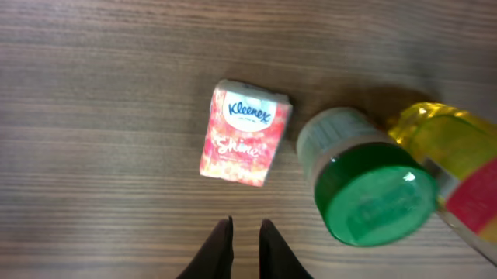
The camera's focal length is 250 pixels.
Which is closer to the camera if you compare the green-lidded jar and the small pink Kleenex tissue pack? Pretty sure it's the green-lidded jar.
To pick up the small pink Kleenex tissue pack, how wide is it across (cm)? About 5.4 centimeters, judging by the image.
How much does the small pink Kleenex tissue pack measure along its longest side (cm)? Roughly 7.5 centimeters at its longest.
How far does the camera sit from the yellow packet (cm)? About 14.0 centimeters.
